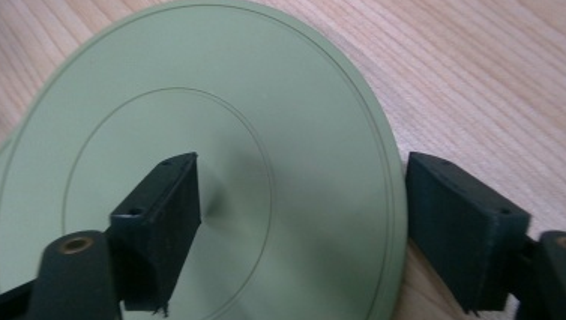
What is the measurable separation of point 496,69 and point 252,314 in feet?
0.351

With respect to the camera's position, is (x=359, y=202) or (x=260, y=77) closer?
(x=359, y=202)

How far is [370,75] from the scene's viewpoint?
11.7 centimetres

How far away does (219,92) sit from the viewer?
0.381 ft

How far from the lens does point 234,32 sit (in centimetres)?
11.9

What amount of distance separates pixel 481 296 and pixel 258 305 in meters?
0.052

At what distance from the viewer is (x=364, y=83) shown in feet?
0.327

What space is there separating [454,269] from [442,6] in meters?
0.090

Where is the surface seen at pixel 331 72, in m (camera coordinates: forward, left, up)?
(0.106, -0.016, 0.028)

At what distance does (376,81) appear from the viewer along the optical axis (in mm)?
117

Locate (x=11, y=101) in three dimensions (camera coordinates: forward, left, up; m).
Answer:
(0.162, 0.140, 0.030)

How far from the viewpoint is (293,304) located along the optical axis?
86 mm

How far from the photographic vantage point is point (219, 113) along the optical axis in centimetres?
10.1

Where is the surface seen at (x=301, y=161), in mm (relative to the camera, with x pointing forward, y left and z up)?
(90, -5, 0)

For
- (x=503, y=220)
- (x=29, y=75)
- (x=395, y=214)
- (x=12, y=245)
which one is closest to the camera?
(x=503, y=220)

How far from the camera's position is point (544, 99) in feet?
0.337

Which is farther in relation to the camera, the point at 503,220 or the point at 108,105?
the point at 108,105

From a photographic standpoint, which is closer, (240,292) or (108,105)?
(240,292)

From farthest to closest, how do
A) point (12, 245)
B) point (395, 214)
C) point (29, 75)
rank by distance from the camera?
point (29, 75) → point (12, 245) → point (395, 214)

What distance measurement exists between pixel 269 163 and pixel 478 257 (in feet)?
0.176

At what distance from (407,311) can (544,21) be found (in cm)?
10.3

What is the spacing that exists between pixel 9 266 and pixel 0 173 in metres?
0.039

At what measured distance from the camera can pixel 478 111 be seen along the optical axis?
0.107 meters
